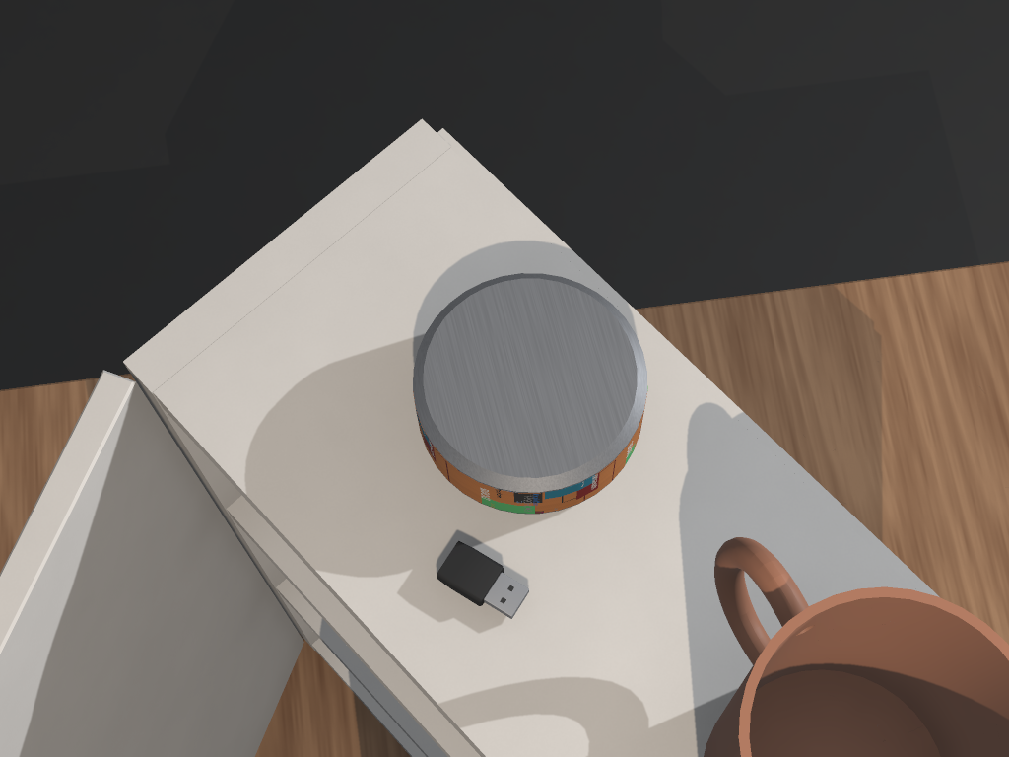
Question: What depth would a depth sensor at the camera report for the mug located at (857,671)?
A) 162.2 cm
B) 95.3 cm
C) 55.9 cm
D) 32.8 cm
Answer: C

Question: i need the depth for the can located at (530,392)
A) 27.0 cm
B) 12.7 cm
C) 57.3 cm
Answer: C

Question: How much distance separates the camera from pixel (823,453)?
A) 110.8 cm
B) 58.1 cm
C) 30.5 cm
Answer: A

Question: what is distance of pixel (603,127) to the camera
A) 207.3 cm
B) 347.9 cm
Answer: A

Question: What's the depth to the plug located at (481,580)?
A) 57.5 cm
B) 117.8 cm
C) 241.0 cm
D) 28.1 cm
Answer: A

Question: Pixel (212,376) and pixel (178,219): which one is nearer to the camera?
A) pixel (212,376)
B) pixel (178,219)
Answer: A

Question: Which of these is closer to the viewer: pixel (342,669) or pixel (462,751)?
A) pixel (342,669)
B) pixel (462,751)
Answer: B

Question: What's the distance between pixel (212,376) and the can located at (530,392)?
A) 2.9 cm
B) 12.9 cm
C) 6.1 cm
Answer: B

